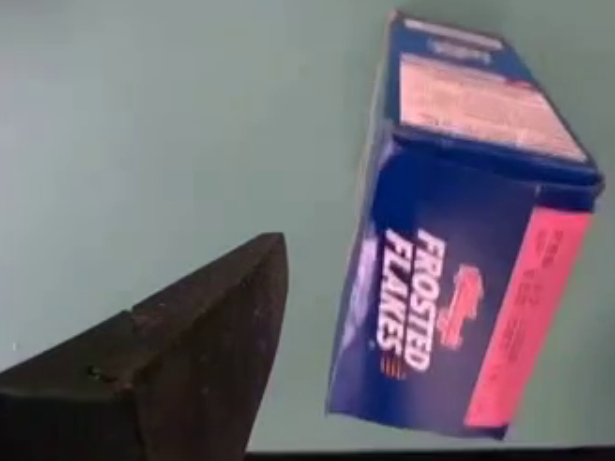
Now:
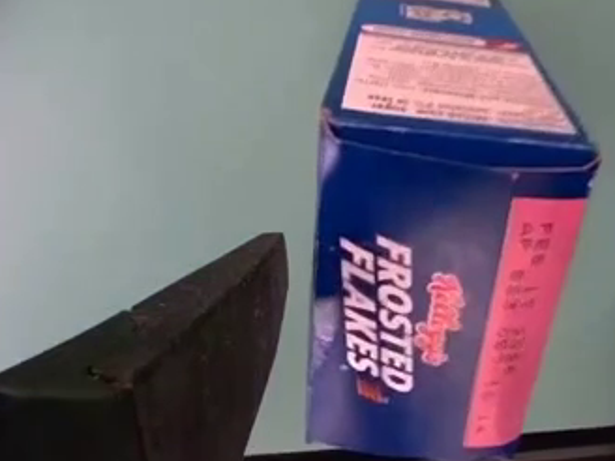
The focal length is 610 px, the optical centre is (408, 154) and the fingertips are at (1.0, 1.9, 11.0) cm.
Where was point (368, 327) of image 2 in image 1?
[399, 308]
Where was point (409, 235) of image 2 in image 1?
[443, 232]
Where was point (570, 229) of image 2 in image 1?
[576, 238]
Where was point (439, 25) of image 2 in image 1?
[464, 60]
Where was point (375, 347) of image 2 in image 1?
[402, 327]
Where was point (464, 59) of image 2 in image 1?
[490, 91]
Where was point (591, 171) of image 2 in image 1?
[598, 191]
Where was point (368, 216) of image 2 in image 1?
[412, 212]
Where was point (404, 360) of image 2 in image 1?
[425, 341]
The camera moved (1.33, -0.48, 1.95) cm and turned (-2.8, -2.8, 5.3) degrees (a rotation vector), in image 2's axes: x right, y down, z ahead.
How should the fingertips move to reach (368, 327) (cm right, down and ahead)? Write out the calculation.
Match in image 1: (399, 308)
Lens distortion: small
With the camera's turn undone = (399, 308) rotated by (2.8, 2.8, -5.3) degrees = (441, 276)
Parallax in x = 441 - 368 = 73 px
Pixels from centre = 441 - 408 = 33 px
Depth = (focal length * move right - pixels from centre * move ahead) / parallax = (610 * 1.33 - 33 * 1.95) / 73 = (811.3 - 64.35) / 73 = 746.95 / 73 = 10.2 cm
Right of the camera = (x - centre x) * depth / focal length = (368 - 408) * 10.2 / 610 = -0.7 cm
Down from the camera = (y - centre y) * depth / focal length = (327 - 154) * 10.2 / 610 = 2.9 cm
From the fingertips = (right, down, depth) - fingertips = (-0.7, 2.9, 10.2) - (1.0, 1.9, 11.0) = (-1.7, 1.0, -0.8) cm
Between the fingers? yes
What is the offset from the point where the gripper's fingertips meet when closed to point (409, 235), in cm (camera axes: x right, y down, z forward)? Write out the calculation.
Match in image 1: (443, 232)
Lens distortion: small
With the camera's turn undone = (443, 232) rotated by (2.8, 2.8, -5.3) degrees = (478, 197)
Parallax in x = 478 - 409 = 69 px
Pixels from centre = 478 - 408 = 70 px
Depth = (focal length * move right - pixels from centre * move ahead) / parallax = (610 * 1.33 - 70 * 1.95) / 69 = (811.3 - 136.5) / 69 = 674.8 / 69 = 9.8 cm
Right of the camera = (x - centre x) * depth / focal length = (409 - 408) * 9.8 / 610 = 0.0 cm
Down from the camera = (y - centre y) * depth / focal length = (235 - 154) * 9.8 / 610 = 1.3 cm
From the fingertips = (right, down, depth) - fingertips = (0.0, 1.3, 9.8) - (1.0, 1.9, 11.0) = (-1.0, -0.6, -1.2) cm
Between the fingers? yes
